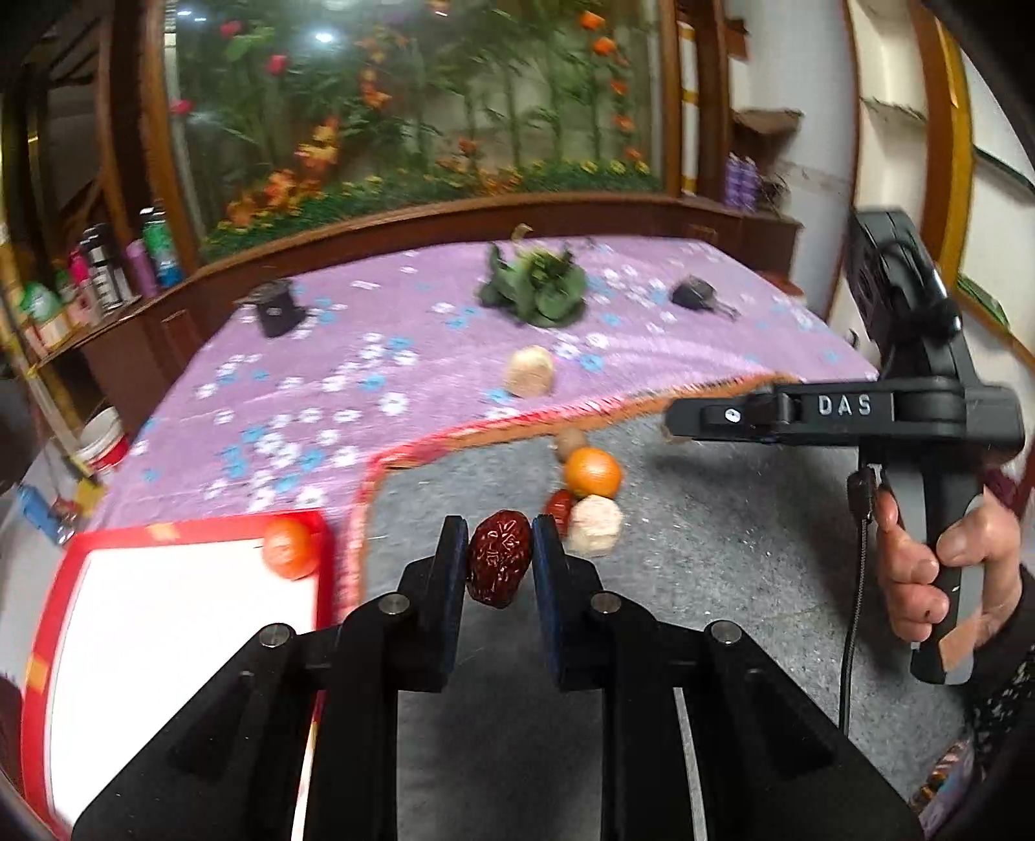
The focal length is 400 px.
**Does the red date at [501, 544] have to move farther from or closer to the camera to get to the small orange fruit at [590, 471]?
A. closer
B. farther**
B.

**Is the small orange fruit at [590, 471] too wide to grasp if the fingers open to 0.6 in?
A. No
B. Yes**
B.

